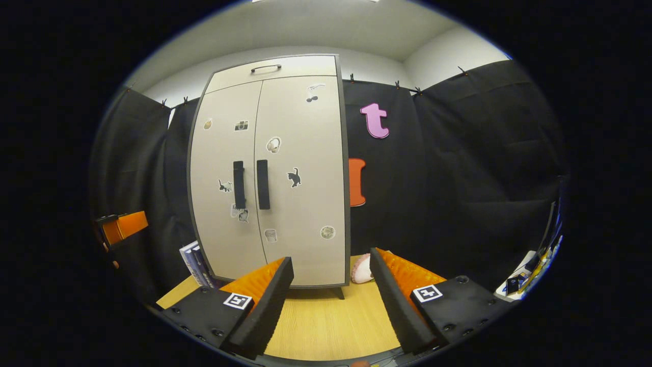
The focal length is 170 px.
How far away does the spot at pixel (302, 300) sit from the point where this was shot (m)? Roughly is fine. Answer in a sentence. The z-distance from the camera to the spot at pixel (302, 300) is 0.57 m.
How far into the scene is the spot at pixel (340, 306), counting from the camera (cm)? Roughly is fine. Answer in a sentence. The distance from the camera to the spot at pixel (340, 306) is 53 cm.
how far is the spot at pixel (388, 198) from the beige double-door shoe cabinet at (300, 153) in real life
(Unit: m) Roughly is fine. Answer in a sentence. The distance separating the beige double-door shoe cabinet at (300, 153) and the spot at pixel (388, 198) is roughly 0.78 m.
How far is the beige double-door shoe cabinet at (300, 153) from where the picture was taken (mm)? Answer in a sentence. The distance between the lens and the beige double-door shoe cabinet at (300, 153) is 453 mm.
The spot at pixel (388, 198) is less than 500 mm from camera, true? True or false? false
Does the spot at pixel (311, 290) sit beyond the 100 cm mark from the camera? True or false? false
